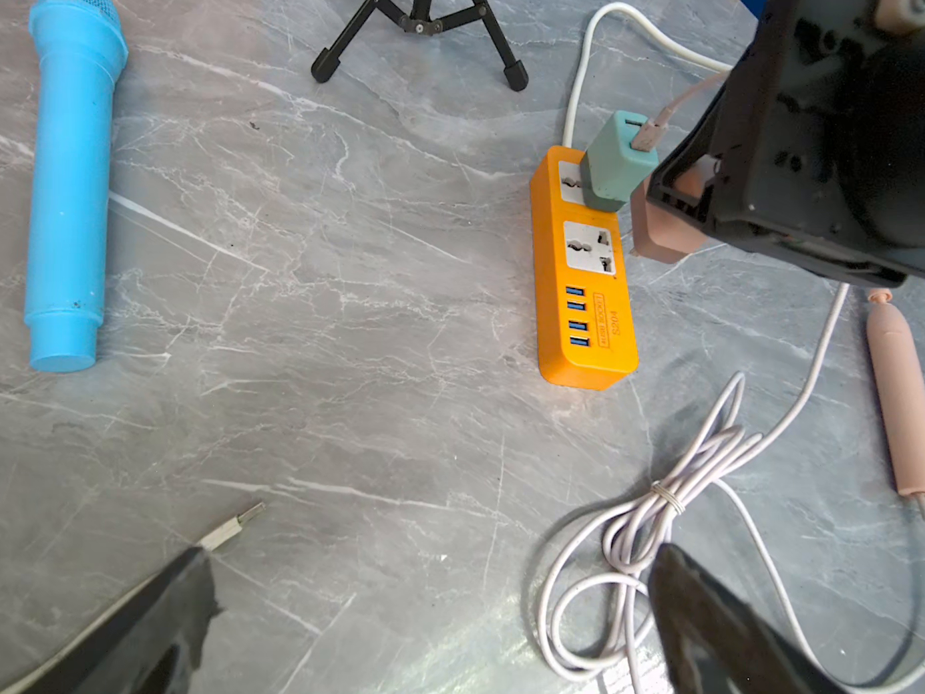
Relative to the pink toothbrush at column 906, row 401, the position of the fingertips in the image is lower.
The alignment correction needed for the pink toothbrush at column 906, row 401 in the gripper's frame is 0.33 m to the right and 0.10 m down.
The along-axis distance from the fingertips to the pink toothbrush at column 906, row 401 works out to 0.19 m.
